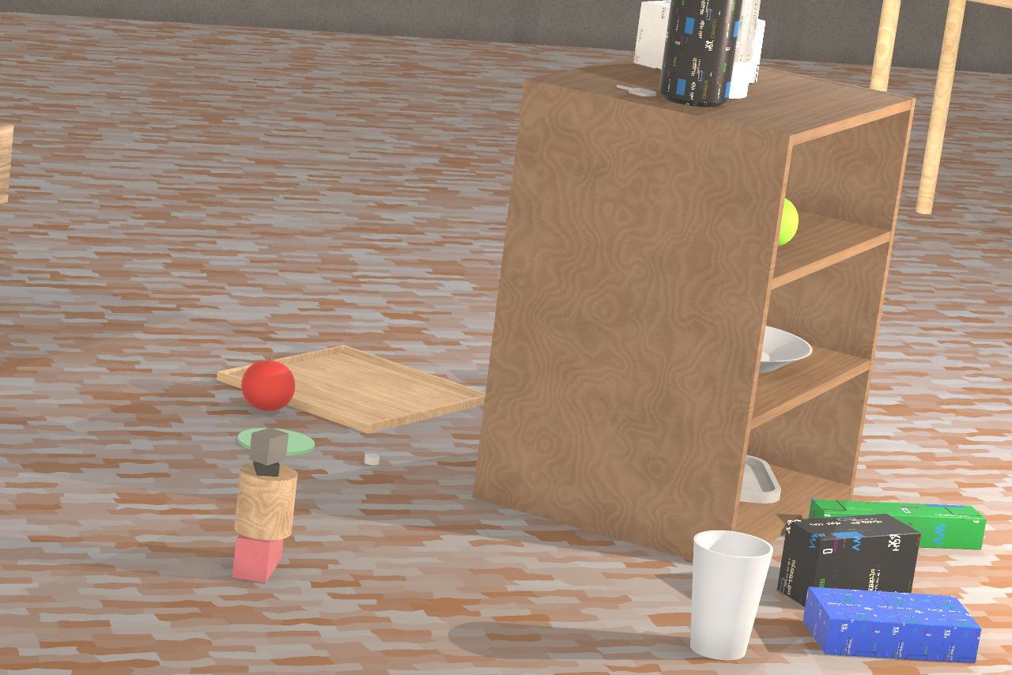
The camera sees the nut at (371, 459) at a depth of 3.37 m.
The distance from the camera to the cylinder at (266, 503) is 2.94 m.
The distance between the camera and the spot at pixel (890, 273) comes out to 4.64 m.
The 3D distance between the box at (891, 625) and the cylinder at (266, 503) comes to 0.64 m.
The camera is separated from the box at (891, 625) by 2.96 m.
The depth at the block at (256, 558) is 2.95 m.
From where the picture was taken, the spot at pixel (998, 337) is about 4.32 m away.
